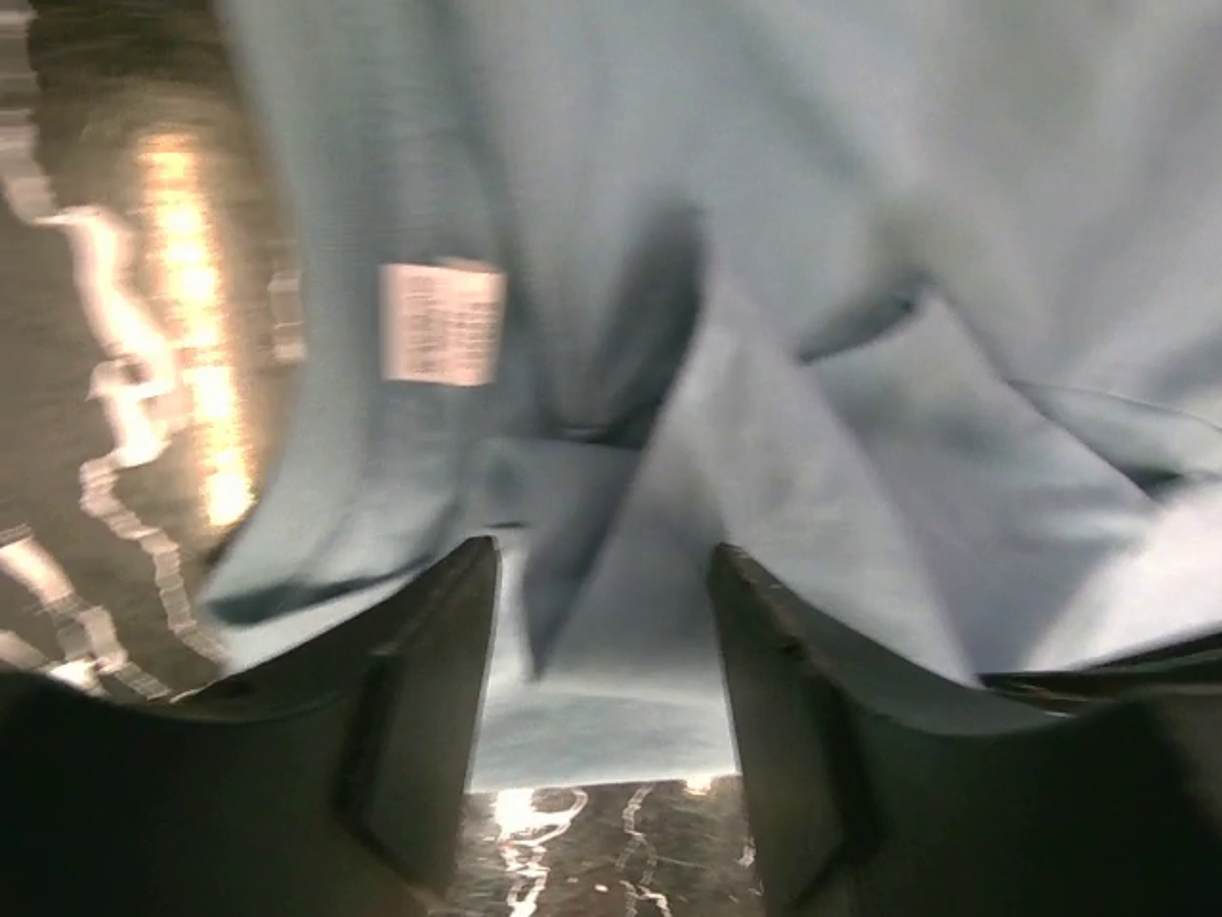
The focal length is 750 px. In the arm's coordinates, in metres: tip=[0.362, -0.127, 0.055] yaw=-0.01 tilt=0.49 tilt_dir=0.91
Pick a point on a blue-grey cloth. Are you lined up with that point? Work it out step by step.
Blue-grey cloth: at (863, 314)
Spot straight below the gripper: (600, 554)
Offset right in the picture ~ 0.079 m
Offset up in the picture ~ 0.035 m
Picture right, in the arm's axes = (cos(yaw), sin(yaw)) = (cos(-0.01), sin(-0.01)) = (1.000, -0.010)
Picture up, in the arm's axes = (-sin(yaw), cos(yaw)) = (0.010, 1.000)
Move = offset right * picture right + offset up * picture up = 0.079 * (1.000, -0.010) + 0.035 * (0.010, 1.000) = (0.079, 0.034) m
Goal = tip + move = (0.362, -0.127) + (0.079, 0.034) = (0.441, -0.093) m
Distance to move = sqrt(0.079**2 + 0.034**2) = 0.086 m
Lined up (within 0.02 m)? 0.086 >= 0.02, so no
